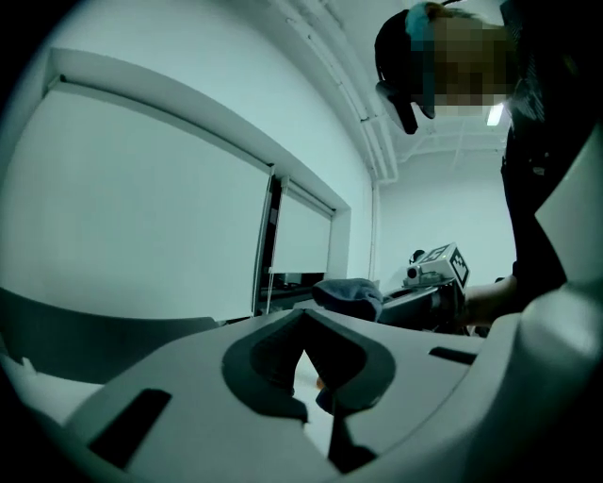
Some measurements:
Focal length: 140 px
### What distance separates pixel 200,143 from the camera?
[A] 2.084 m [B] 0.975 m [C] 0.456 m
C

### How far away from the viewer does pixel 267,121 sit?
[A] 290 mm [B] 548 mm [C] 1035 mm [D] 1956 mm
B

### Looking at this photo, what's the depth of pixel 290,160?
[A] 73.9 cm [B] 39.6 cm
A

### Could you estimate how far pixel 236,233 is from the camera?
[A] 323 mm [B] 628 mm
B

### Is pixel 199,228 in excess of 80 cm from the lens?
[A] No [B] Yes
A

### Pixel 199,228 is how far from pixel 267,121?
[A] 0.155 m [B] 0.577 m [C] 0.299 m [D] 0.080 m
B

